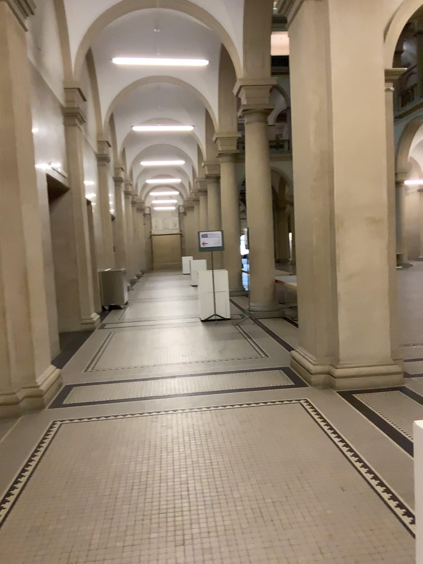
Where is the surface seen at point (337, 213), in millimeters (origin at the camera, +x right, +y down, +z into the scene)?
(1256, -671, 4711)

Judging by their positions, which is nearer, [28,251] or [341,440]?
[341,440]

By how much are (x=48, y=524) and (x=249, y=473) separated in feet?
4.08

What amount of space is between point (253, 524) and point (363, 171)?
3454mm

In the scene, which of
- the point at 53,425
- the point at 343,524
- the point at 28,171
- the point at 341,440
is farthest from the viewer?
the point at 28,171

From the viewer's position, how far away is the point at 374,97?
15.1 ft

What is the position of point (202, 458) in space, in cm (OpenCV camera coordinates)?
(-7, 126, 332)

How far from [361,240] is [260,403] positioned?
1907 mm

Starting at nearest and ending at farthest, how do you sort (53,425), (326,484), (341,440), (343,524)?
1. (343,524)
2. (326,484)
3. (341,440)
4. (53,425)

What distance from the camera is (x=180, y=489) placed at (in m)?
2.91

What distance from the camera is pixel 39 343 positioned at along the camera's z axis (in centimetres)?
483

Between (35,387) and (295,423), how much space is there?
8.59 ft

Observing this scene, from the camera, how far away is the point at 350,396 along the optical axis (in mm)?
4414

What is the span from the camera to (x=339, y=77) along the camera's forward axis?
184 inches

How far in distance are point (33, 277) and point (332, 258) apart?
3034mm

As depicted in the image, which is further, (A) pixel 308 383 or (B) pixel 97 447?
(A) pixel 308 383

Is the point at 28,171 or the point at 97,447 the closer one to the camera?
the point at 97,447

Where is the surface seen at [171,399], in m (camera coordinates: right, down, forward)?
(-0.40, 1.17, 4.61)

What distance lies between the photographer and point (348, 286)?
187 inches

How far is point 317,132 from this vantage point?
4.83 metres

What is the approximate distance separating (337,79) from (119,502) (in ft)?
13.9

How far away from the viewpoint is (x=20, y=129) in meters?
4.52

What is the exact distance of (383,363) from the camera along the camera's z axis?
4.81 m
